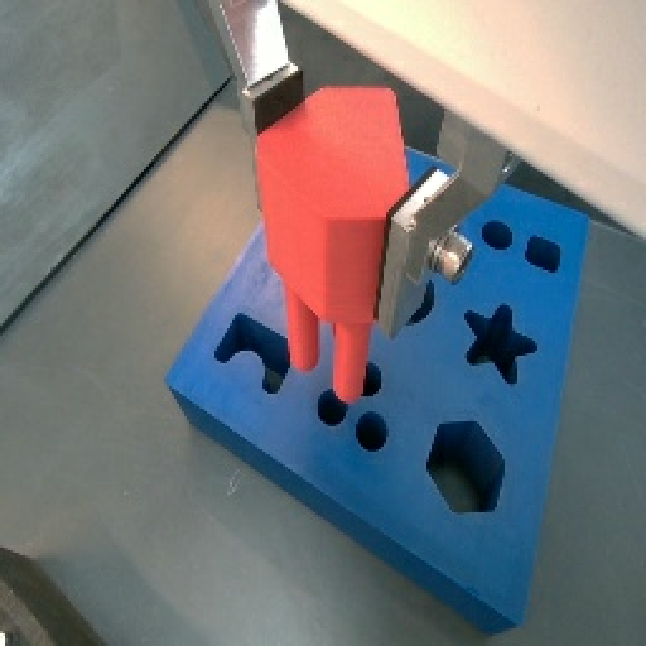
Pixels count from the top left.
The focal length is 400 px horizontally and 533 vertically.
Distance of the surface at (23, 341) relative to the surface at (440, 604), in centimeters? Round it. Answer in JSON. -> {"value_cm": 37}
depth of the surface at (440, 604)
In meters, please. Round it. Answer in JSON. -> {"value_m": 0.24}
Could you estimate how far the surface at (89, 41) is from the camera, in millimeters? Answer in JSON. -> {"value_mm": 407}
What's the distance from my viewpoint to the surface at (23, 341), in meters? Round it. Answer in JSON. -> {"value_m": 0.34}
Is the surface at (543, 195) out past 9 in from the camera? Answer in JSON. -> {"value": true}
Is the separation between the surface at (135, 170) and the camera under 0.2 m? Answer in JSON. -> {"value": false}
